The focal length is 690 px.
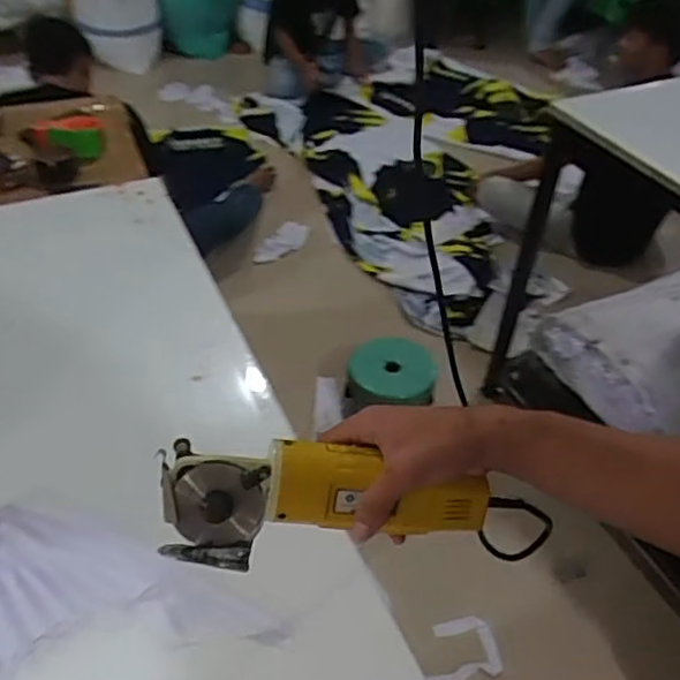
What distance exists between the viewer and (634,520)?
0.495 m

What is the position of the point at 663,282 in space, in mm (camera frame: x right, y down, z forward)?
(810, -143, 1736)

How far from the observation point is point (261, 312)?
203.0 cm

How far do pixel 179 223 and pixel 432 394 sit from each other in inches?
35.04

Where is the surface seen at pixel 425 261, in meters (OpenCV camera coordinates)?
(0.275, -0.253, 2.217)

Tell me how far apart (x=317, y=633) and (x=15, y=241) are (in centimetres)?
66.0

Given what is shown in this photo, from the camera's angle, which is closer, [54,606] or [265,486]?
[265,486]

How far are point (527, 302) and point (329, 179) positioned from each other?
1021 millimetres

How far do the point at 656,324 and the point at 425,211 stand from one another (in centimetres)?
103.5

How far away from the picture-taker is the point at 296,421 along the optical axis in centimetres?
195.2

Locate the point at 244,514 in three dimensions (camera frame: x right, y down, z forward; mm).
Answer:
(-68, 124, 492)

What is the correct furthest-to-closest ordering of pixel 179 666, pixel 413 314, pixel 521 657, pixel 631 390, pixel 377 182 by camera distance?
pixel 377 182
pixel 413 314
pixel 631 390
pixel 521 657
pixel 179 666

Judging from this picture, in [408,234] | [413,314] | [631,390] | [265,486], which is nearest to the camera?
[265,486]

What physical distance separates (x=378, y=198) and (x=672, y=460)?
2153 mm

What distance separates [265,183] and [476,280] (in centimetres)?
101.0

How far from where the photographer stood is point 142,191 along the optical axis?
3.759 feet

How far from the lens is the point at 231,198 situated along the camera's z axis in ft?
7.800

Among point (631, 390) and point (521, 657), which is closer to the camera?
point (521, 657)

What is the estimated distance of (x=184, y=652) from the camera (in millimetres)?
599

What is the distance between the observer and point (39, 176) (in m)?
1.337

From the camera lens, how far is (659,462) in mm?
481

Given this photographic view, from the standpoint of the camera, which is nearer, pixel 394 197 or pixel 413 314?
pixel 413 314

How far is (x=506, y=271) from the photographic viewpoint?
2097mm
